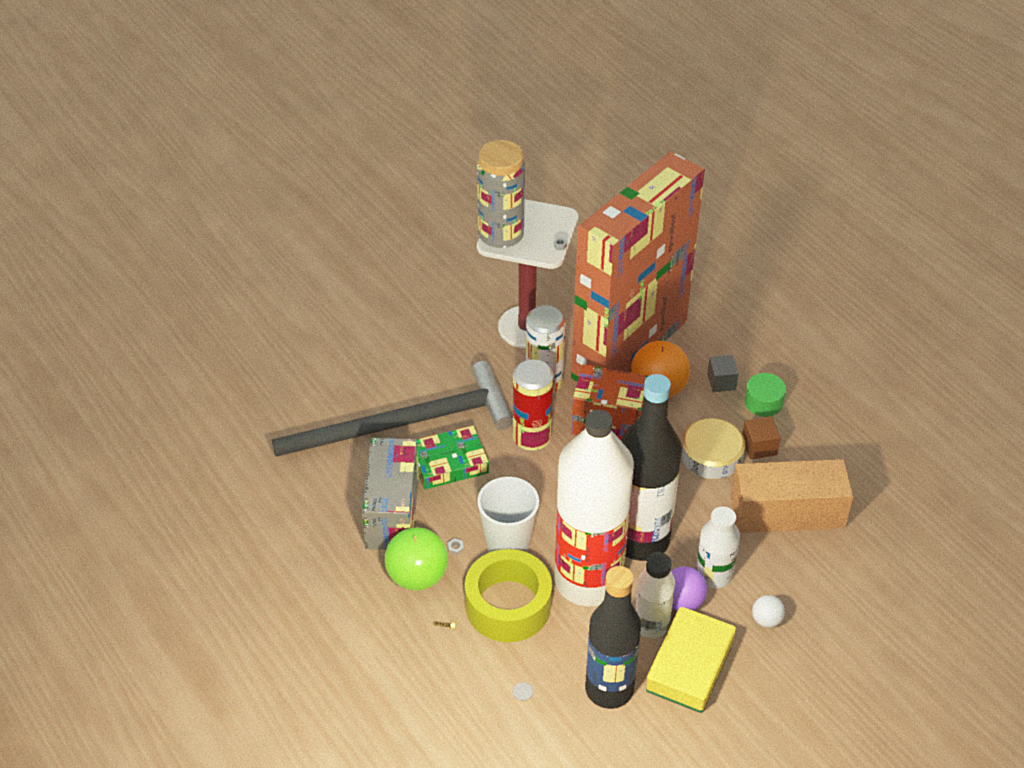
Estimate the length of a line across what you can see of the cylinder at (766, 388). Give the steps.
Actual span ≈ 6.2 cm
Opposite edges: (761, 415), (769, 373)
Apparent span = √((769 − 761)² + (415 − 373)²) = 43 px
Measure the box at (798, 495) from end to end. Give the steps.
Actual span ≈ 15.3 cm
Opposite edges: (731, 498), (851, 493)
Apparent span = √((851 − 731)² + (498 − 493)²) = 120 px
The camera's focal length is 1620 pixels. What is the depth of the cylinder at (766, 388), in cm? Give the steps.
Depth = focal length × actual span ÷ apparent span = 1620 × 6.2 ÷ 43 = 233.6 cm
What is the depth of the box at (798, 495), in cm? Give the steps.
Depth = focal length × actual span ÷ apparent span = 1620 × 15.3 ÷ 120 = 206.6 cm
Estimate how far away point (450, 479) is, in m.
2.177
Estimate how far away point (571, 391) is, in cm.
229.5
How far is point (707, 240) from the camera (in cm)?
250.5
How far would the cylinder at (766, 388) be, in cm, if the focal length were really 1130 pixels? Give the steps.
Depth = focal length × actual span ÷ apparent span = 1130 × 6.2 ÷ 43 = 162.9 cm
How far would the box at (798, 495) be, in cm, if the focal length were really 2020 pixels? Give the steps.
Depth = focal length × actual span ÷ apparent span = 2020 × 15.3 ÷ 120 = 257.6 cm
